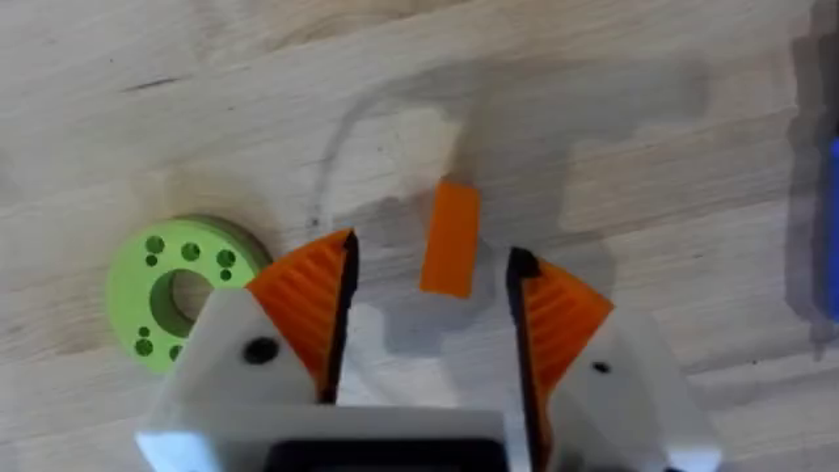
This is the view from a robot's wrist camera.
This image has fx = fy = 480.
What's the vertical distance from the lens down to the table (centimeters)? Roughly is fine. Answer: 26 centimeters
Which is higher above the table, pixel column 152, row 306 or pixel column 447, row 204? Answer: pixel column 447, row 204
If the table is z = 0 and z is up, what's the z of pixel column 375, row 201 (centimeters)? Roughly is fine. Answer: 0 centimeters
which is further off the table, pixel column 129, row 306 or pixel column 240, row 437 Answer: pixel column 240, row 437
